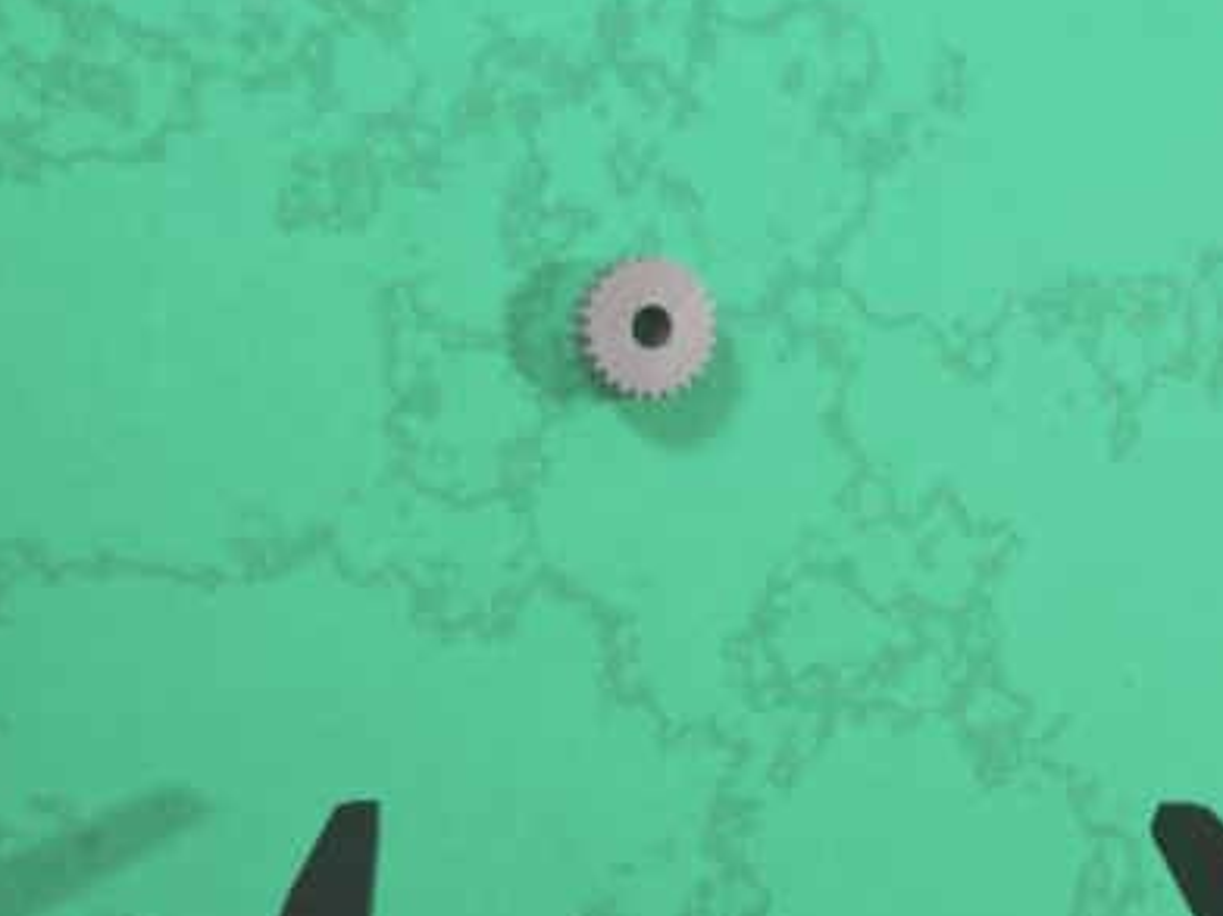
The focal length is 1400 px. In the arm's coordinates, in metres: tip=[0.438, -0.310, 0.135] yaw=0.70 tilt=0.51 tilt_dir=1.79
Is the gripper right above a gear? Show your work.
Gear: pixel (667, 314)
Spot straight below the gripper: (582, 691)
Error right in the picture ≈ 0.010 m
Error up in the picture ≈ 0.062 m
Picture right, in the arm's axes = (cos(yaw), sin(yaw)) = (cos(0.70), sin(0.70)) = (0.765, 0.644)
Picture up, in the arm's axes = (-sin(yaw), cos(yaw)) = (-0.644, 0.765)
Move = error right × picture right + error up × picture up = 0.010 × (0.765, 0.644) + 0.062 × (-0.644, 0.765) = (-0.032, 0.054) m
Goal = tip + move = (0.438, -0.310) + (-0.032, 0.054) = (0.406, -0.256) m
Distance to move = √((-0.032)² + 0.054²) = 0.063 m
Lined up (within 0.02 m)? 0.063 ≥ 0.02, so no
